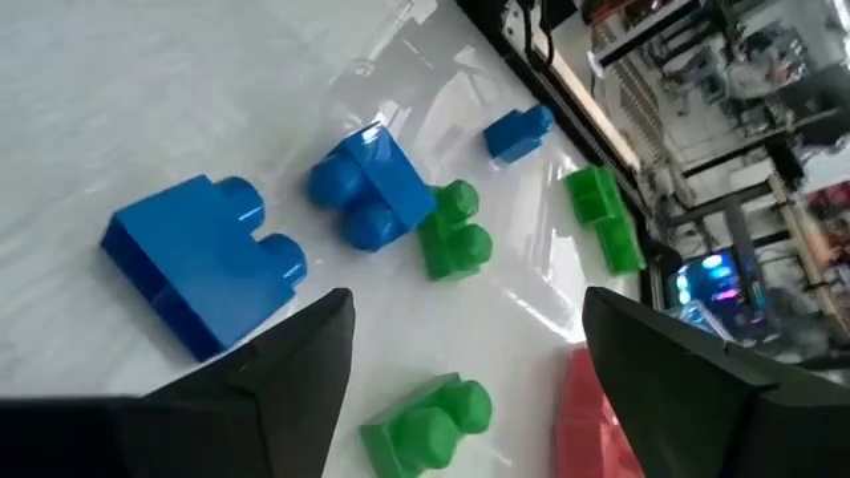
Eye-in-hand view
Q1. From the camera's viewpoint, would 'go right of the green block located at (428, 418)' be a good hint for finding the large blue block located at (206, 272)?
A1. no

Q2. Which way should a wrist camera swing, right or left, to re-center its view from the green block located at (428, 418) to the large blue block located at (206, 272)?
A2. left

